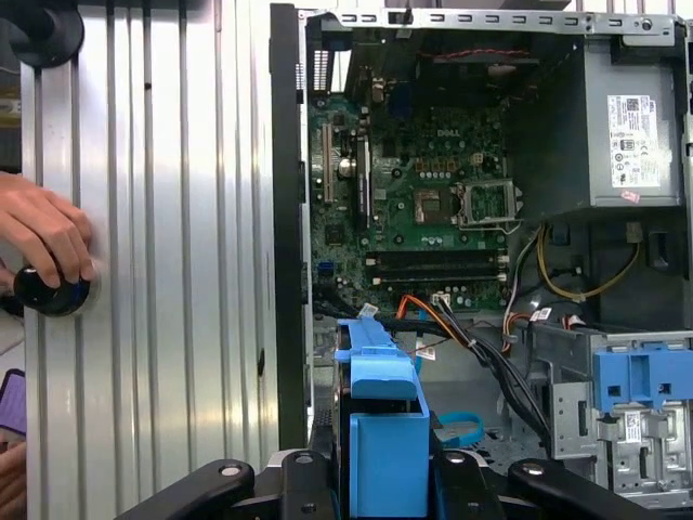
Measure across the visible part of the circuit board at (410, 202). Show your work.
Actual size: about 19.7 cm
Opposite edges: (410, 118), (410, 293)
Apparent size = 293 - 118 = 175 px
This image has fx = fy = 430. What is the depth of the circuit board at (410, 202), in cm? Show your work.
Depth = focal length * actual size / apparent size = 430 * 19.7 / 175 = 48.4 cm
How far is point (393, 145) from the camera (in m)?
0.483
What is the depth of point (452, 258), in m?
0.479
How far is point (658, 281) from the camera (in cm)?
38.9
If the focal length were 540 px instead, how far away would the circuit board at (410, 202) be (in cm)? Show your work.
Depth = focal length * actual size / apparent size = 540 * 19.7 / 175 = 60.8 cm
